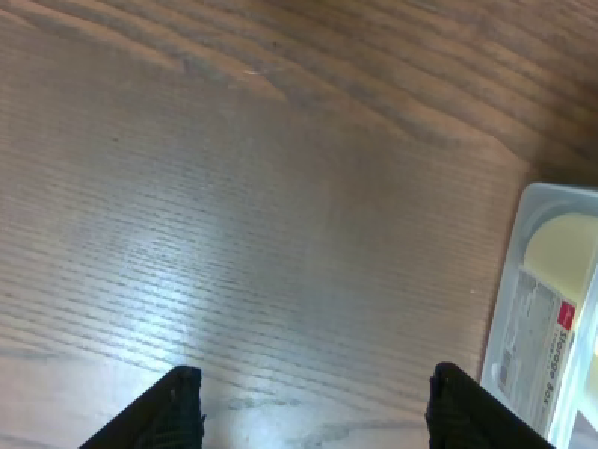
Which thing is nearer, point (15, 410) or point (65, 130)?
point (65, 130)

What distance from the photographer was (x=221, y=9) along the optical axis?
0.848 feet

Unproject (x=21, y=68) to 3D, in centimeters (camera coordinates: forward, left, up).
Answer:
(25.5, 14.5, 8.2)

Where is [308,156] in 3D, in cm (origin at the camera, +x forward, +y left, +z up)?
(28.4, -0.6, 3.9)

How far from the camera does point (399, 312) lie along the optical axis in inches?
12.42

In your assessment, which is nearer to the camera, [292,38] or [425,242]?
[292,38]

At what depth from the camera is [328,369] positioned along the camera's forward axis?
12.59 inches

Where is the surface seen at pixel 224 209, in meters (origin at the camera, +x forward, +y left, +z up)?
(0.286, 0.043, 0.009)

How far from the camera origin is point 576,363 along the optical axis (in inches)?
8.59

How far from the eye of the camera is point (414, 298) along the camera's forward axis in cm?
31.4

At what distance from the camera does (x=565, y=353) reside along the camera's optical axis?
0.23 meters

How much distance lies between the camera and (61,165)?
0.27 metres

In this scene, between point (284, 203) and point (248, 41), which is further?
point (284, 203)

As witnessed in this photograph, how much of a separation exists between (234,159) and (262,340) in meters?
0.12

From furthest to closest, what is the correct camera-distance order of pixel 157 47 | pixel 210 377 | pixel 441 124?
1. pixel 210 377
2. pixel 441 124
3. pixel 157 47

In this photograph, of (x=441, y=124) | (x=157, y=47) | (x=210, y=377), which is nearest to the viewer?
(x=157, y=47)

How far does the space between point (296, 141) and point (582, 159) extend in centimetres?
18.0

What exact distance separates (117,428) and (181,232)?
0.22m

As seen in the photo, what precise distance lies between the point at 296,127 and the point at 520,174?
5.59 inches

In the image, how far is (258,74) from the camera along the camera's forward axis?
26.9 cm

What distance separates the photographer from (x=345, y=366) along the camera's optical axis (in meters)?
0.32

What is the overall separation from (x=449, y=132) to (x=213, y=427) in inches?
9.38
